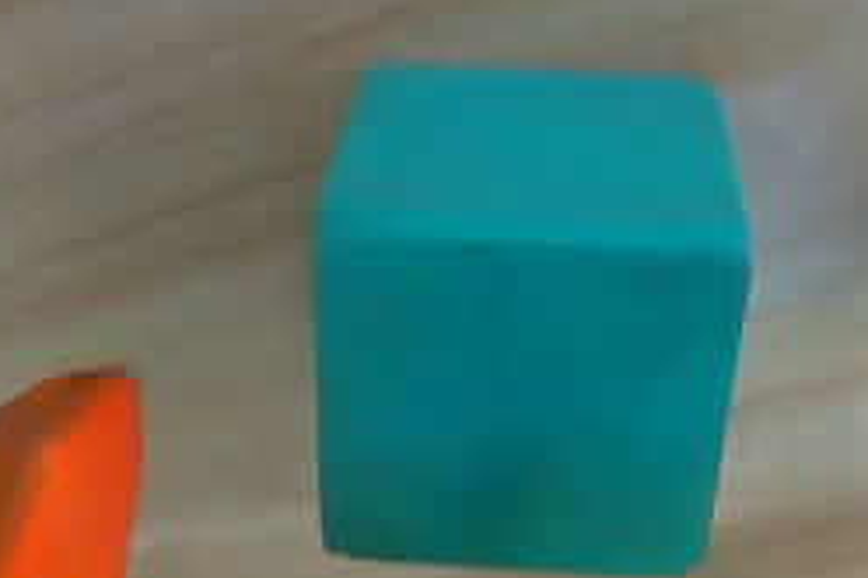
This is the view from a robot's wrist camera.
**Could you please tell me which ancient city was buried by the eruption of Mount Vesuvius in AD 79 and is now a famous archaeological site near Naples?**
Pompeii was buried by the eruption, as was nearby Herculaneum.

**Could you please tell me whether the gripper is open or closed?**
It can't be determined from this view.

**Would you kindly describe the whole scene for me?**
A plain teal cube with slightly rounded edges sits on a light surface with a wood-grain pattern. A bright orange, tapered piece, which may be part of the gripper, reaches into view at the lower left. The image is rather blurry, and no other objects are clearly visible.

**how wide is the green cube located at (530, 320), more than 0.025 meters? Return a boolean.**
True

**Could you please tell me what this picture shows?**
The picture shows a teal cube on a pale, wood-grained surface, with part of an orange object at the left edge.

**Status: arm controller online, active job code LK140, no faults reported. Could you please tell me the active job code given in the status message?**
LK140

